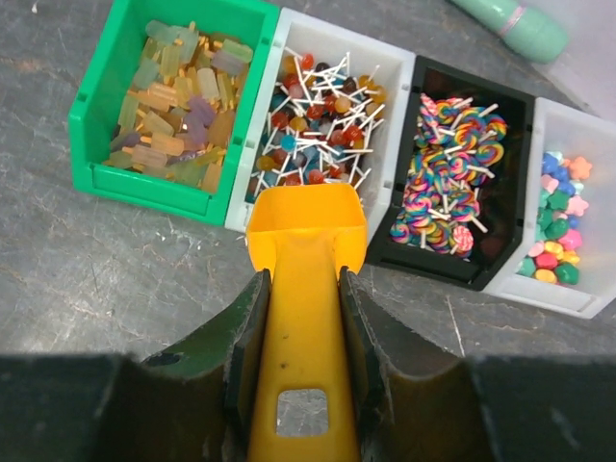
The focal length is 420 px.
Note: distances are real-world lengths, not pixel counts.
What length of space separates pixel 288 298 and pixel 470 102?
33.8 centimetres

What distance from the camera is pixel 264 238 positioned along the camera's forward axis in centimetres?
17.8

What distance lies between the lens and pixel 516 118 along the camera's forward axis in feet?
1.25

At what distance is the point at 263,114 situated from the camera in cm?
31.7

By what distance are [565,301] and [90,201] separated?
44.1cm

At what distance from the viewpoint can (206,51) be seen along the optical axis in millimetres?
360

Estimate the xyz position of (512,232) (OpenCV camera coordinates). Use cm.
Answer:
(17.2, 0.1, 34.7)

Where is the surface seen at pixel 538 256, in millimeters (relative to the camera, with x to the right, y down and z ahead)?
(233, 26, 417)

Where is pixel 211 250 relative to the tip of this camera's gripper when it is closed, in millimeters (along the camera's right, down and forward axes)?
(-85, 0, 219)

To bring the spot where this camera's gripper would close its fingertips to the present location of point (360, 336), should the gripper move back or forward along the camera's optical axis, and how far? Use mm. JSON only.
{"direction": "back", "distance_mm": 60}

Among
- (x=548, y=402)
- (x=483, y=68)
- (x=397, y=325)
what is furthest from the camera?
(x=483, y=68)

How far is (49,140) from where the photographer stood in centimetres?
35.8

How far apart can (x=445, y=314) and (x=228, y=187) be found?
24.0cm

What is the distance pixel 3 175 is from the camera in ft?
1.13

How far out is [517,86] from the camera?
18.51 inches

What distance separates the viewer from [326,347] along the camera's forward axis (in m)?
0.10

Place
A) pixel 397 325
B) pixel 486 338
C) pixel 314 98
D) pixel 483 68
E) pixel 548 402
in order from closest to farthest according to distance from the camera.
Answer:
pixel 548 402
pixel 397 325
pixel 314 98
pixel 486 338
pixel 483 68

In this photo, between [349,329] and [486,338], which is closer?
[349,329]

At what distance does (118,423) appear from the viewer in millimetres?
35

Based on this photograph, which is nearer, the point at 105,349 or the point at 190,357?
the point at 190,357

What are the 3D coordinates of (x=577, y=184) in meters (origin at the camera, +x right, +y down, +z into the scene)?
(0.284, -0.049, 0.433)

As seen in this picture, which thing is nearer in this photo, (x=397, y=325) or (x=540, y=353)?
(x=397, y=325)

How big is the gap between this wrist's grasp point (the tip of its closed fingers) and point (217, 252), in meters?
0.23

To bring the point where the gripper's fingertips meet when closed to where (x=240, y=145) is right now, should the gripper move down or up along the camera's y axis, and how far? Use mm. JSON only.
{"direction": "up", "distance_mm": 80}

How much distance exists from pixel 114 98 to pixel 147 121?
0.03 m

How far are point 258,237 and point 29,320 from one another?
25.9 cm

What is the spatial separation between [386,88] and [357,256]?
0.24 meters
